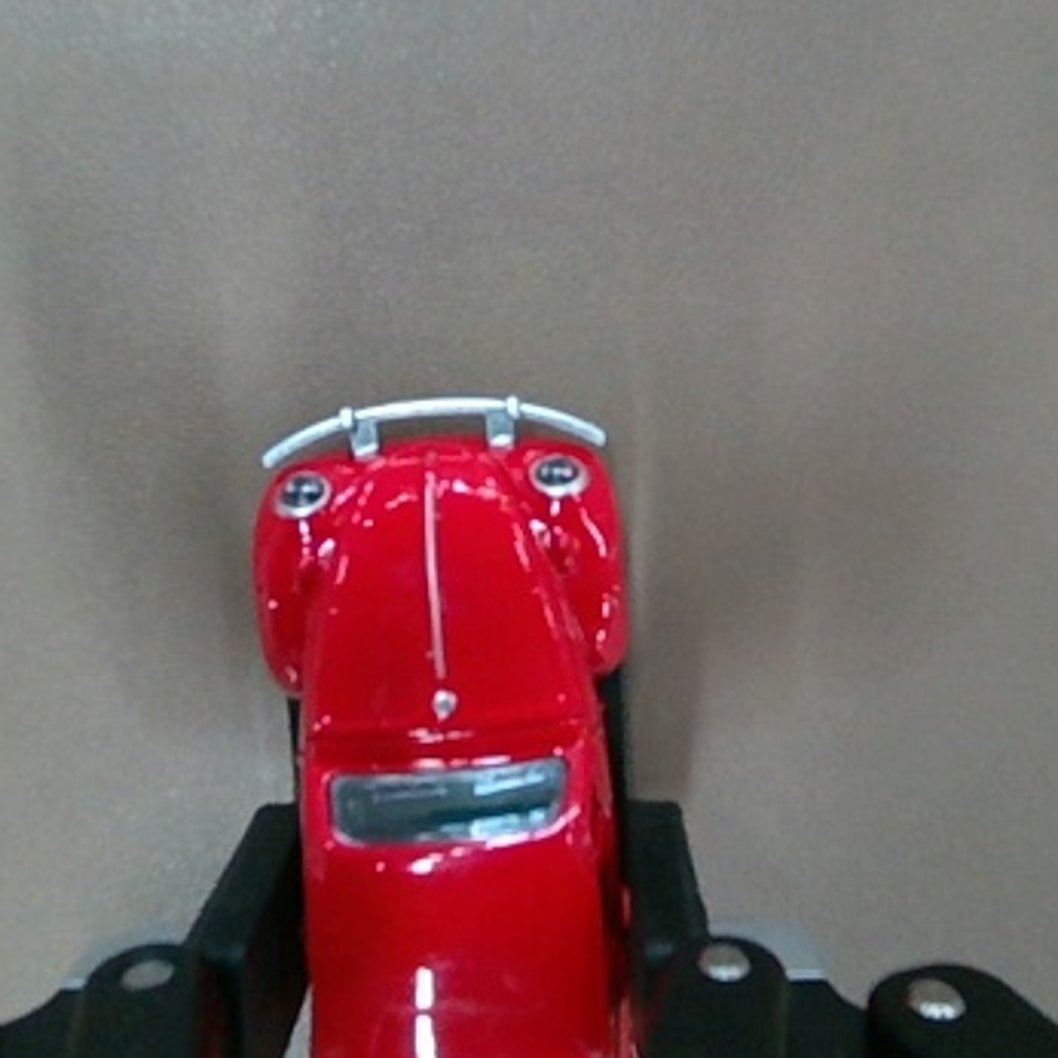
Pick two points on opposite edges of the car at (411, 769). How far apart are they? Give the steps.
True span ~ 3.5 cm
Edge pixels: (297, 771), (612, 767)
Span in pixels = sqrt((612 - 297)**2 + (771 - 767)**2) = 315 px
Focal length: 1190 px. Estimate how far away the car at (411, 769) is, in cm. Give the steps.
Depth = focal length * true span / span in pixels = 1190 * 3.5 / 315 = 13.2 cm
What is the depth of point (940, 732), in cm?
16.9
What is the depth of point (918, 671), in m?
0.17
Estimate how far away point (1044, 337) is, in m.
0.16
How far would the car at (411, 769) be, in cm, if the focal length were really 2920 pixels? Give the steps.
Depth = focal length * true span / span in pixels = 2920 * 3.5 / 315 = 32.4 cm
